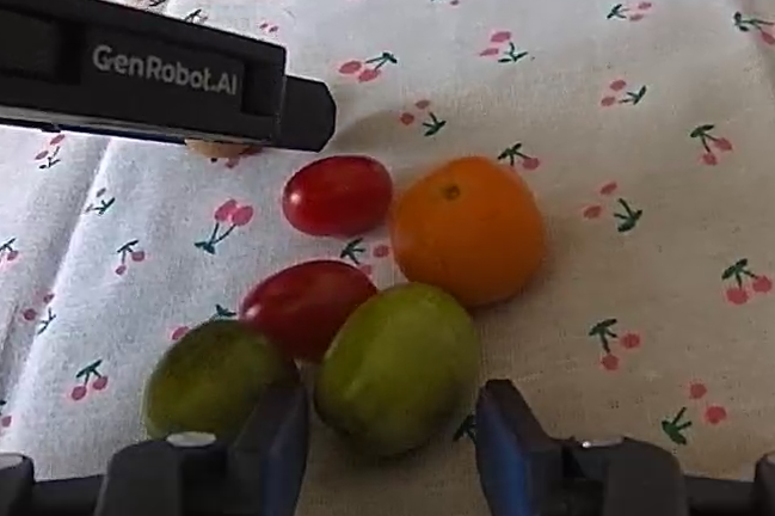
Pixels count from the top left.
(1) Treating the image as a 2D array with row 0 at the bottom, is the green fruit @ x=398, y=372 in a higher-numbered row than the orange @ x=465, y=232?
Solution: no
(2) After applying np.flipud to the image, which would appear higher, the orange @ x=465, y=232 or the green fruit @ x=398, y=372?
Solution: the green fruit
